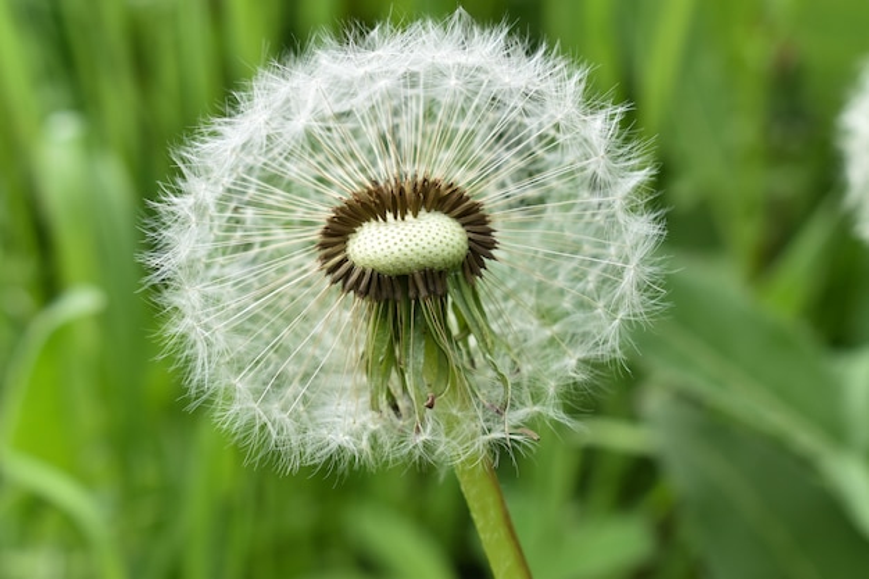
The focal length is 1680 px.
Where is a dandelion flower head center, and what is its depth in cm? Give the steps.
Position in the image: (406, 239)
Edges: (319, 252), (492, 228)
Apparent size = √((492 − 319)² + (252 − 228)²) = 175 px
Actual size ≈ 1.5 cm
Distance = focal length × actual size ÷ apparent size = 1680 × 1.5 ÷ 175 = 14.4 cm
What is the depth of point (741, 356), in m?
0.208
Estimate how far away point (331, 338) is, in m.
0.159
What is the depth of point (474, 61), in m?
0.155
